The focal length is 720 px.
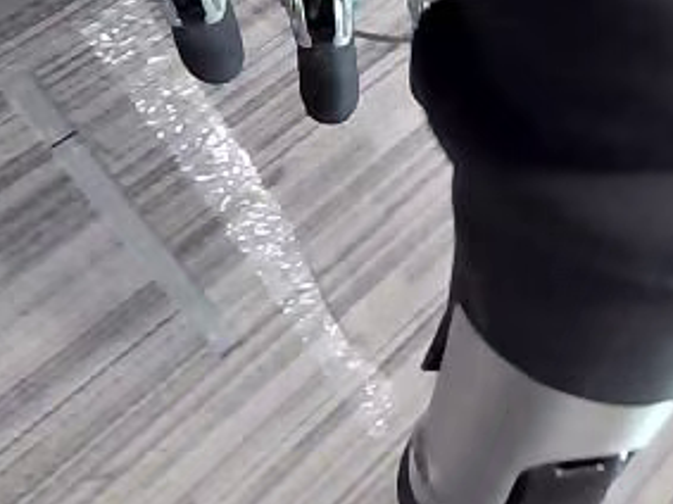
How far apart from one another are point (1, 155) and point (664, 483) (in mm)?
1235

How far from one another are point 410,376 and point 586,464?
845 millimetres

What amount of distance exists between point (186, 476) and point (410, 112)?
18.11 inches

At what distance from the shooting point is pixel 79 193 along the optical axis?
65.7cm

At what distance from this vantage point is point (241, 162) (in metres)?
0.73

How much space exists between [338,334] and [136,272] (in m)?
0.25

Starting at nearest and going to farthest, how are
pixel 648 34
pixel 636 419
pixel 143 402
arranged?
pixel 648 34, pixel 636 419, pixel 143 402

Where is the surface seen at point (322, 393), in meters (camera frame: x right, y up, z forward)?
(-0.014, -0.165, 0.853)

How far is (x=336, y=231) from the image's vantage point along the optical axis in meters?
0.81

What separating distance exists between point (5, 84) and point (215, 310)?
0.28m

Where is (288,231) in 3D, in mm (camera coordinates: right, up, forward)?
(-49, 21, 777)

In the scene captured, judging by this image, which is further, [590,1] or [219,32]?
[219,32]

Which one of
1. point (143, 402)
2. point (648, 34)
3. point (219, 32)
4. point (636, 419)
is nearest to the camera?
point (648, 34)

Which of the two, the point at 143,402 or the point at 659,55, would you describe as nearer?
the point at 659,55

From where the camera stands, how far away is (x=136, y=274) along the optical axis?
2.305 ft

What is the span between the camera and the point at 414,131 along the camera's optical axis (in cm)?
82.8

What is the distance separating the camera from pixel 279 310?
79.4cm

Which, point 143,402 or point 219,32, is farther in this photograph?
point 143,402

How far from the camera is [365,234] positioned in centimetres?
83.1

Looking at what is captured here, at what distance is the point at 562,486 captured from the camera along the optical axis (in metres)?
0.10

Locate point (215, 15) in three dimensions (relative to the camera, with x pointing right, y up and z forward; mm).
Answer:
(-31, 62, 191)

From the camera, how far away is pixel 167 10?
0.18 m

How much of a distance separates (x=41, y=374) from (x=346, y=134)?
371 millimetres
